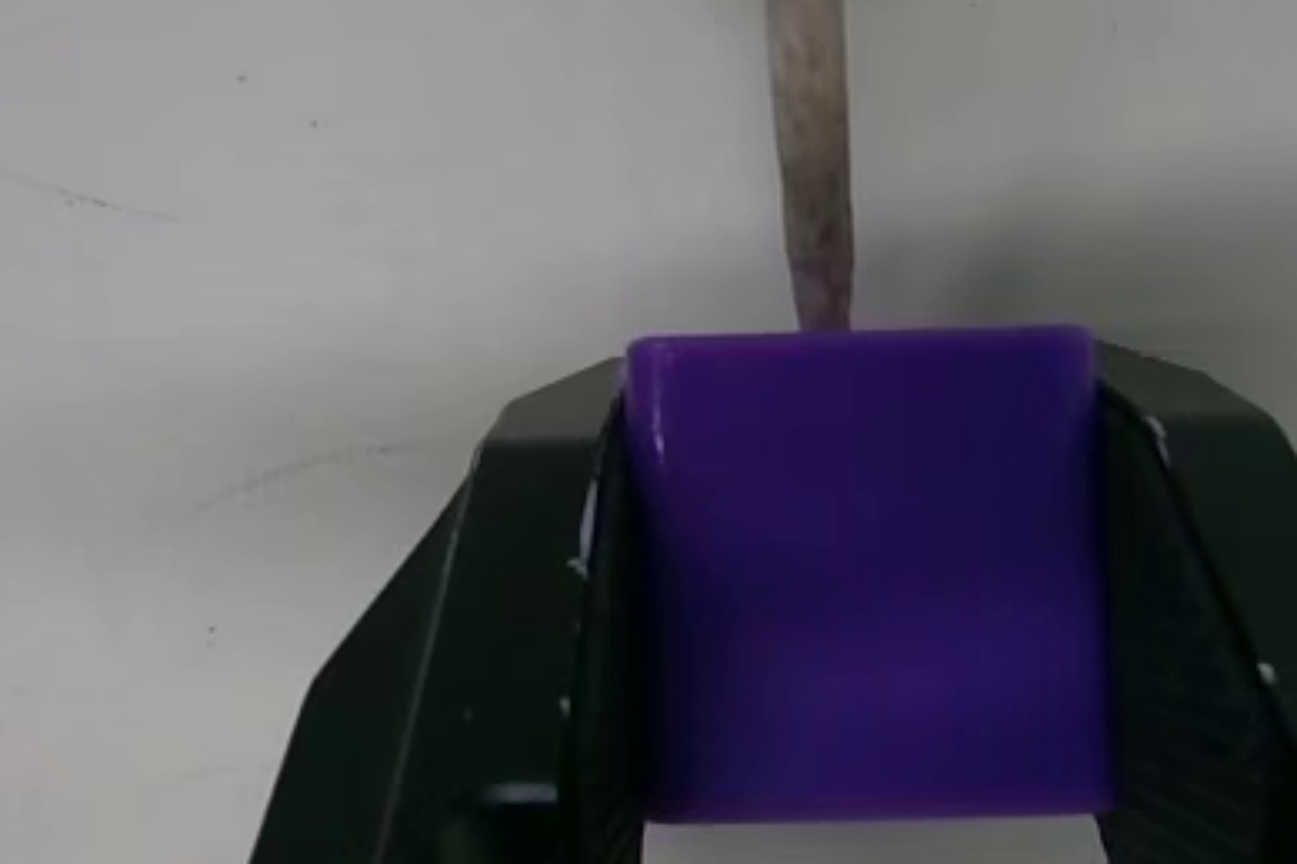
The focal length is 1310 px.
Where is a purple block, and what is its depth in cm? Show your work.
Pixel: (871, 502)
Edges: (648, 584), (1101, 568)
Size in the image = sqrt((1101 - 648)^2 + (584 - 568)^2) = 453 px
Actual size: about 2.6 cm
Distance from the camera = focal length * actual size / size in the image = 1310 * 2.6 / 453 = 7.5 cm
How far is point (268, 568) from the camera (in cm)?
10.4
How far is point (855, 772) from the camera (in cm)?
7.4
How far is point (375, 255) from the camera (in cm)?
10.8
